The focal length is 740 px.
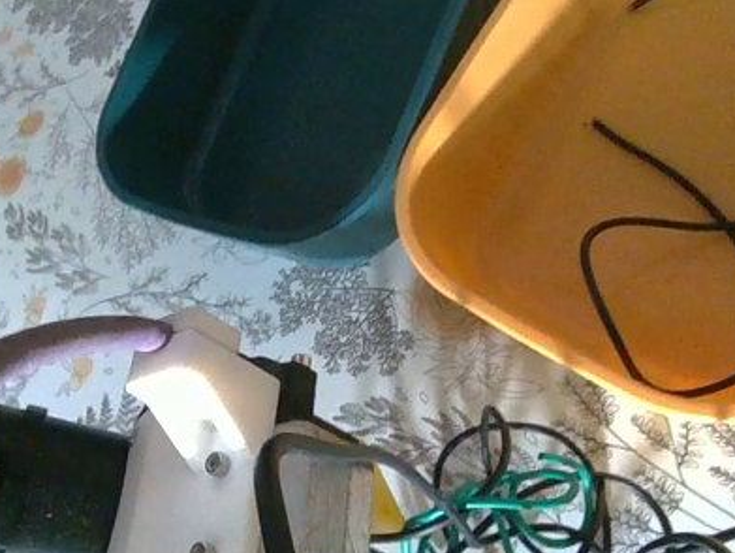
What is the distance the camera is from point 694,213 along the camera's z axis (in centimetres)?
30.6

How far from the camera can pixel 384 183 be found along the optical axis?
0.288 meters

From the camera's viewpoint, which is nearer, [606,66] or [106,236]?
[606,66]

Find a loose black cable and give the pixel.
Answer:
(702, 252)

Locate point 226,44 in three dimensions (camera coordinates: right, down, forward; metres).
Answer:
(-0.079, -0.129, 0.411)

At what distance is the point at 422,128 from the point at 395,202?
3.0cm

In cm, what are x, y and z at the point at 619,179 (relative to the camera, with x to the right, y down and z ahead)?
(10.3, -4.0, 32.1)

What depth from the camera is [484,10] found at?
1.072 feet

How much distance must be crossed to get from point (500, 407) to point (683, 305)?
0.260ft

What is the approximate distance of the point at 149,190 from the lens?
0.367 meters

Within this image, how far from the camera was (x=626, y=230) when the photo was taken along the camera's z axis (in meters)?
0.312

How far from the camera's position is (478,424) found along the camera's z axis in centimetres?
31.0

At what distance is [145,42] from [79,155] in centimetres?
11.8

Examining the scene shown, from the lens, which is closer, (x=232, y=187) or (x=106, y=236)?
(x=232, y=187)

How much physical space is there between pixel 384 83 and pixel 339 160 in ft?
0.148

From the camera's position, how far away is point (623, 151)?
324 mm

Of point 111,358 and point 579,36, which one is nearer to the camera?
point 579,36

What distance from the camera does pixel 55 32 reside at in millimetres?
499
